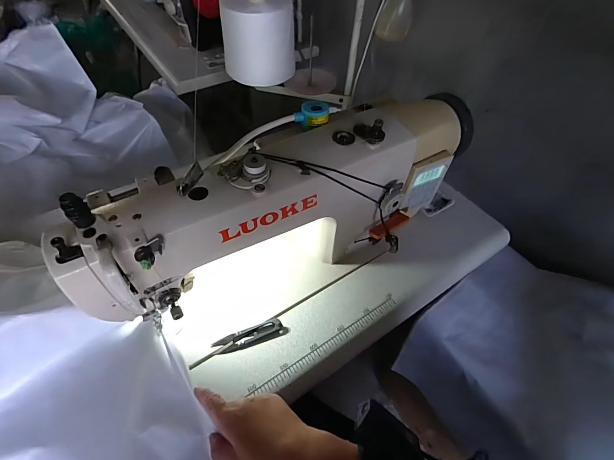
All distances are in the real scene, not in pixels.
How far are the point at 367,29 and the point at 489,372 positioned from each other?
2.516 feet

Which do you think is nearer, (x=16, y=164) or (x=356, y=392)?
(x=16, y=164)

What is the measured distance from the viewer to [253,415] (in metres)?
0.331

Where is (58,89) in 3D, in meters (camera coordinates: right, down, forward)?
(-0.886, -0.503, 1.116)

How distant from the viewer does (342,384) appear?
104.4cm

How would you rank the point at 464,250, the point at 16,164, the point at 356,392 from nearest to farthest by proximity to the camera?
the point at 464,250, the point at 16,164, the point at 356,392

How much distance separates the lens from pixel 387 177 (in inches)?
17.86

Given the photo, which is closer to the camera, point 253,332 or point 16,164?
point 253,332

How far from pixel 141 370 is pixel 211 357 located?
8.8 cm

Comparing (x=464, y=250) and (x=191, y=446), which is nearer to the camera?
(x=191, y=446)

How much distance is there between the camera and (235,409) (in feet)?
1.103

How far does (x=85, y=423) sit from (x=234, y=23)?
2.435ft

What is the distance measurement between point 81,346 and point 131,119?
1027mm

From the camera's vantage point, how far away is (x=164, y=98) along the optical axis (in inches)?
54.70

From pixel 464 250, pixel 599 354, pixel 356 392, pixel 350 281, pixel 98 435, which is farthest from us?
pixel 356 392

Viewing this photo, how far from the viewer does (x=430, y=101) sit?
517 millimetres

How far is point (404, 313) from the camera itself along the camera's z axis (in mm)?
519

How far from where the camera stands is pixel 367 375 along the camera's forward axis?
1.122 meters

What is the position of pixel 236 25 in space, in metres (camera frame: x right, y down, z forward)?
(-0.151, -0.437, 0.668)

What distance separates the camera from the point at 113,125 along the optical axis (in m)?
1.158

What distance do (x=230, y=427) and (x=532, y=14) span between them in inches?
41.99

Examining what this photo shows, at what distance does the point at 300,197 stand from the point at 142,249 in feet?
0.590

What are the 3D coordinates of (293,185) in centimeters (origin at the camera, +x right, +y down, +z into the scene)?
(-1.5, -5.2, 37.0)
